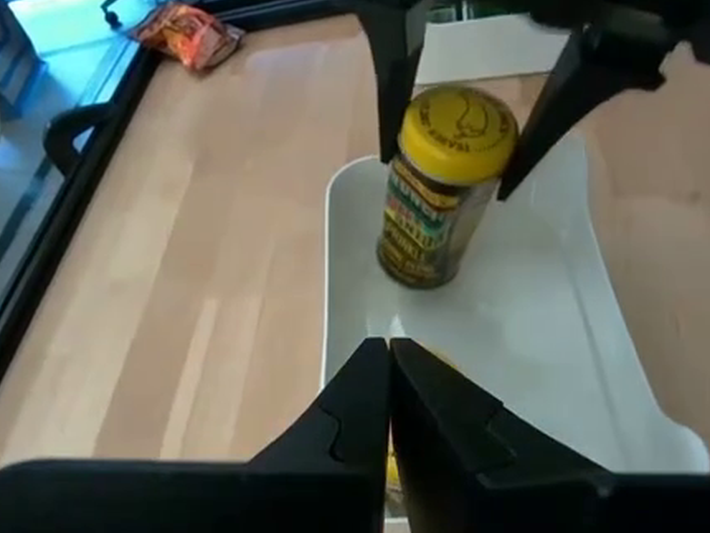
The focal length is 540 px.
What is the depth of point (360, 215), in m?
0.328
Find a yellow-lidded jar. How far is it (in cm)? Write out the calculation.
Position in the image: (459, 124)
Endpoints: (391, 164), (484, 206)
Apparent size = sqrt((484 - 391)^2 + (206 - 164)^2) = 102 px
True size: about 4.6 cm
Distance = focal length * true size / apparent size = 540 * 4.6 / 102 = 24.4 cm
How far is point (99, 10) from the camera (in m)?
2.910
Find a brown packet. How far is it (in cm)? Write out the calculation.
Position in the image: (180, 32)
Endpoints: (176, 56), (199, 9)
Apparent size = sqrt((199 - 176)^2 + (56 - 9)^2) = 52 px
True size: about 6.0 cm
Distance = focal length * true size / apparent size = 540 * 6.0 / 52 = 62.3 cm
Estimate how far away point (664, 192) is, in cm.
34.1
